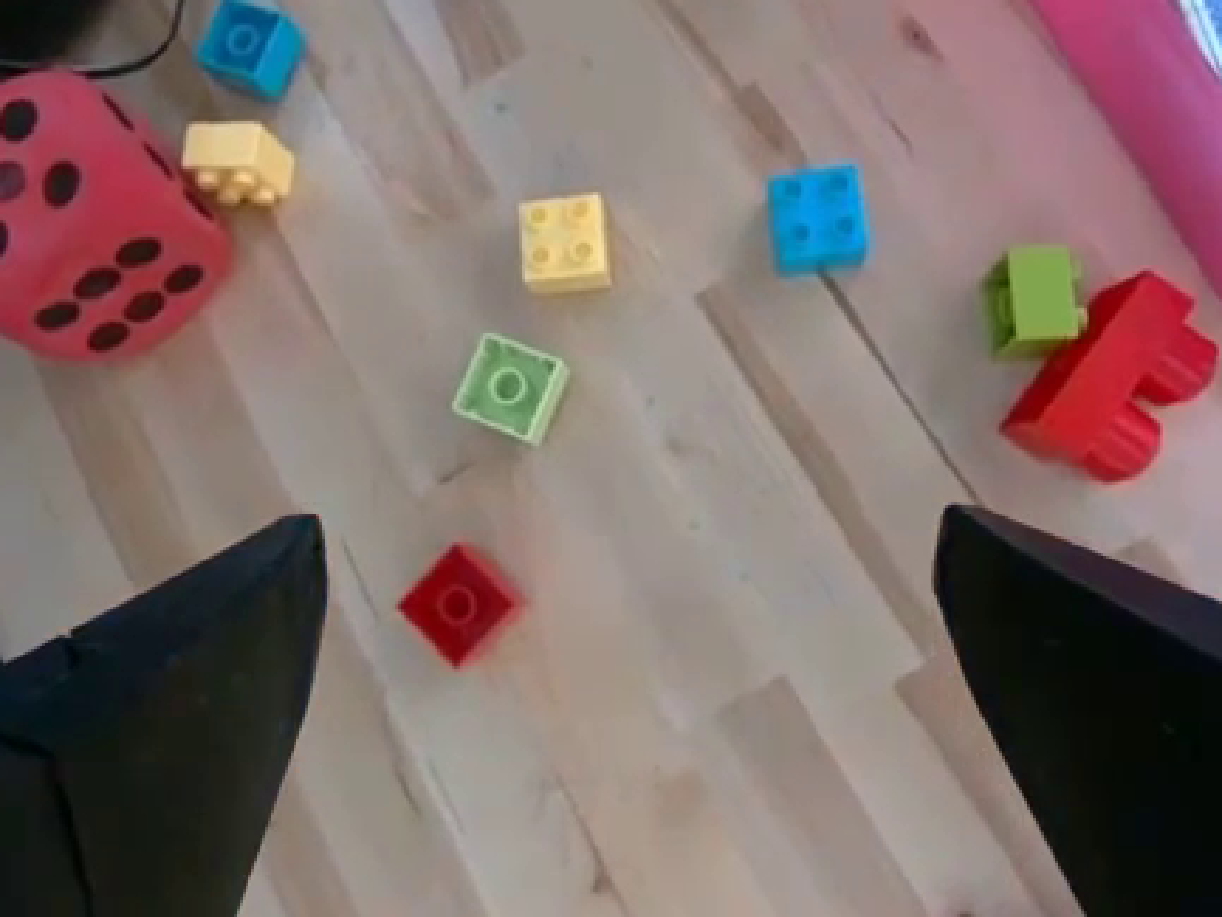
Q: If the image were flipped so that up becomes down, which side of the yellow block at 568,241 would the big red dotted die at 69,204 be on, right or left?
A: Left
Q: An arm moving in from the image's right side grabs the first object it reaches horizontally. Which is it, the big red dotted die at 69,204 or the pale green block at 509,387?
A: The pale green block
Q: Scanning the photo from the right edge inward, does the blue block at 817,215 show up later than the small red square block at 452,599?
A: No
Q: Suppose the blue block at 817,215 gets towed away from the small red square block at 452,599. Which side of the blue block at 817,215 is at the front, left or right?
A: Right
Q: If the items were numbered upward starting from the bottom of the picture, which of the big red dotted die at 69,204 or the small red square block at 452,599 gets the smaller number?
A: The small red square block
